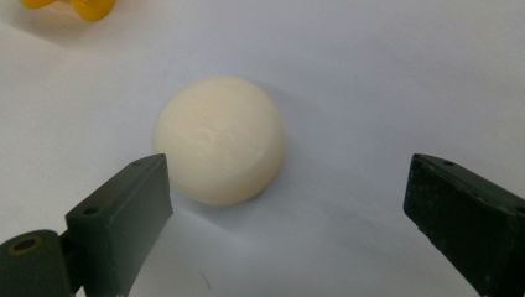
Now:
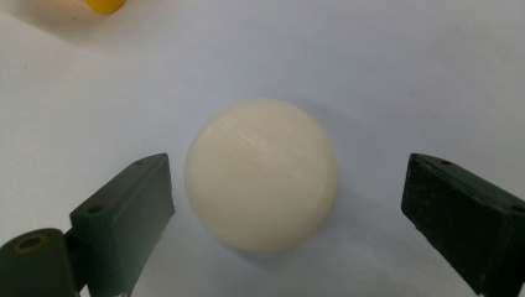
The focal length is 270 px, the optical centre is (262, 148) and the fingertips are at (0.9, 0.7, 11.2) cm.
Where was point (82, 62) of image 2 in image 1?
[70, 61]
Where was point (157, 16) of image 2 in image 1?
[140, 21]
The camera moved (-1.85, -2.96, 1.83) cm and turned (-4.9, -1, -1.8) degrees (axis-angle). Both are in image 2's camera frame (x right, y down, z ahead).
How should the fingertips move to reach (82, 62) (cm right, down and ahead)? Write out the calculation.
Match in image 1: (70, 61)
Lens distortion: small
Without the rotation = (70, 61) rotated by (4.9, 1, 1.8) degrees = (74, 30)
Shift in y = 30 − 62 = -32 px
Pixels from centre = 30 − 148 = -118 px
Depth = (focal length × move down − pixels from centre × move ahead) ÷ shift = (270 × (-2.96) − (-118) × 1.83) ÷ (-32) = (-799.2 − (-215.94)) ÷ (-32) = -583.26 ÷ (-32) = 18.2 cm
Right of the camera = (x − centre x) × depth ÷ focal length = (82 − 262) × 18.2 ÷ 270 = -12.1 cm
Down from the camera = (y − centre y) × depth ÷ focal length = (62 − 148) × 18.2 ÷ 270 = -5.8 cm
Offset = (right, down, depth) − fingertips = (-12.1, -5.8, 18.2) − (0.9, 0.7, 11.2) = (-13.0, -6.5, 7.0) cm
Between the fingers? no
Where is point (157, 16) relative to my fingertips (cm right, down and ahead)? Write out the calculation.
Match in image 1: (140, 21)
Lens distortion: small
Without the rotation = (140, 21) rotated by (4.9, 1, 1.8) degrees = (145, -11)
Shift in y = -11 − 16 = -27 px
Pixels from centre = -11 − 148 = -159 px
Depth = (focal length × move down − pixels from centre × move ahead) ÷ shift = (270 × (-2.96) − (-159) × 1.83) ÷ (-27) = (-799.2 − (-290.97)) ÷ (-27) = -508.23 ÷ (-27) = 18.8 cm
Right of the camera = (x − centre x) × depth ÷ focal length = (157 − 262) × 18.8 ÷ 270 = -7.3 cm
Down from the camera = (y − centre y) × depth ÷ focal length = (16 − 148) × 18.8 ÷ 270 = -9.2 cm
Offset = (right, down, depth) − fingertips = (-7.3, -9.2, 18.8) − (0.9, 0.7, 11.2) = (-8.2, -9.9, 7.6) cm
Between the fingers? no
